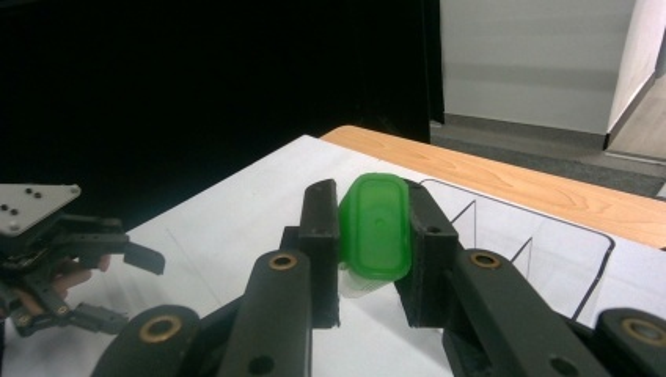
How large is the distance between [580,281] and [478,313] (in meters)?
0.205

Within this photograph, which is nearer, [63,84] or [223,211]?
[223,211]

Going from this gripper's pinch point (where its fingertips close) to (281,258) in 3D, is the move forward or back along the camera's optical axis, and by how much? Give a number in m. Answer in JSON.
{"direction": "back", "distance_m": 0.041}

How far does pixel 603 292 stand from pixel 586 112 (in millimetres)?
1561

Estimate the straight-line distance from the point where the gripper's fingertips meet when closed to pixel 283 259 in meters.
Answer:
0.046

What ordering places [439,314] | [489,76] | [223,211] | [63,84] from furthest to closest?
[489,76], [63,84], [223,211], [439,314]

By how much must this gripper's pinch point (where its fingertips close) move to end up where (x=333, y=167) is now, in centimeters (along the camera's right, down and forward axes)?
(-0.7, -3.9, 42.5)

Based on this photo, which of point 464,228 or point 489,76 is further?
point 489,76

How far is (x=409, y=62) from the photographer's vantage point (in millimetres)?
1386

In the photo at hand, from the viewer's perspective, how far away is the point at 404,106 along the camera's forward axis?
150.9cm

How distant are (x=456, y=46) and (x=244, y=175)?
1629 millimetres

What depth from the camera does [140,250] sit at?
0.339m

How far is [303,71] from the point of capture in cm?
123.4

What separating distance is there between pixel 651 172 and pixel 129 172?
1832mm

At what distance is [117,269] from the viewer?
44.0 centimetres

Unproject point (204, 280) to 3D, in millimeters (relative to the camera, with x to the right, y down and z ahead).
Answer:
(-146, 106, 389)

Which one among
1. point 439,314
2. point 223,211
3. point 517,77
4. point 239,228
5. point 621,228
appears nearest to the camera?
point 439,314

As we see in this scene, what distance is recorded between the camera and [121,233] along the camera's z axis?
0.344 metres

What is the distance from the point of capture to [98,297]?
403 mm

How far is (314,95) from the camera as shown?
51.19 inches

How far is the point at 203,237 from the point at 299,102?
88.6 centimetres

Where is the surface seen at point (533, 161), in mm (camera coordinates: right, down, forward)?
(919, -123, 1554)

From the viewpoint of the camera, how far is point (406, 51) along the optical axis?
1368mm

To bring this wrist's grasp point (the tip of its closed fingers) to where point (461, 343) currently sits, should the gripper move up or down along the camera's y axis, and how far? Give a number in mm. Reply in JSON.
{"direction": "down", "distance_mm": 26}

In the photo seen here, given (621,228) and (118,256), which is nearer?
(621,228)

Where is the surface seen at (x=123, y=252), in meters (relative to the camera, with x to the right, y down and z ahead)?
(-0.208, 0.064, 0.338)

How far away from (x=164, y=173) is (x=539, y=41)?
1593 millimetres
